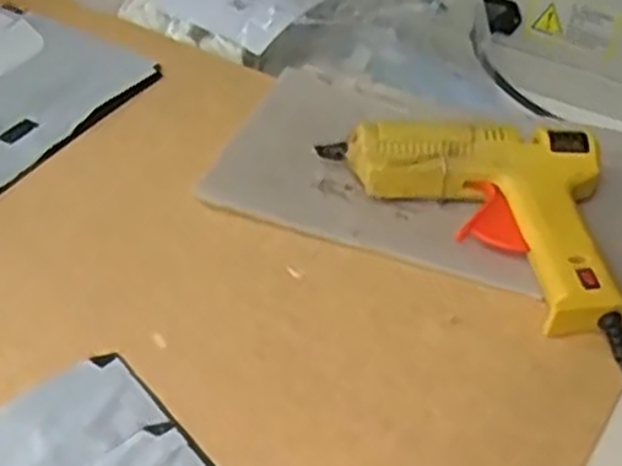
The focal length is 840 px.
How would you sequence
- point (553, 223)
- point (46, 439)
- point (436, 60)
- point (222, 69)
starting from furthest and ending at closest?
point (436, 60)
point (222, 69)
point (553, 223)
point (46, 439)

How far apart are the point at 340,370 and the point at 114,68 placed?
1.130ft

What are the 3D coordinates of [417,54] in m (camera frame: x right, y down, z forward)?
(0.101, -0.170, 0.799)

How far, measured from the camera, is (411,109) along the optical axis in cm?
63.8

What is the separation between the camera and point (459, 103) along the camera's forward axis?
2.650 feet

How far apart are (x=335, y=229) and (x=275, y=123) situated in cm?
11.8

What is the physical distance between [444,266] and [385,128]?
0.335 feet

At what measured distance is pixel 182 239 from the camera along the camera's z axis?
0.544 meters

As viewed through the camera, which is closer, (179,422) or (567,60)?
(179,422)

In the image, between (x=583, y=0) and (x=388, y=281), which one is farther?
(x=583, y=0)

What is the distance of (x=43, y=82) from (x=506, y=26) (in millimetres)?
401

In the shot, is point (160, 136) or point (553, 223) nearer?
point (553, 223)

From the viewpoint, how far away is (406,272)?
514 mm

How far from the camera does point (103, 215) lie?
565 millimetres

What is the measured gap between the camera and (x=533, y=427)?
1.453ft

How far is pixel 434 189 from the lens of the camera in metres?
0.546

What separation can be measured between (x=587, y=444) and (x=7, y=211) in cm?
39.3

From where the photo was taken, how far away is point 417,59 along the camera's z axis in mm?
800

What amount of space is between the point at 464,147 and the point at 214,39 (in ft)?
0.877

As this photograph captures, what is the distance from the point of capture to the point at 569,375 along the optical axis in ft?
1.533

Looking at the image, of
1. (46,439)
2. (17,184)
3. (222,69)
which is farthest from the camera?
(222,69)

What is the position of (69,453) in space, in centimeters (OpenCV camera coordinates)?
(-12.4, 11.3, 43.2)

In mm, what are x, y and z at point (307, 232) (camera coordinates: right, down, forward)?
(-2, 0, 542)
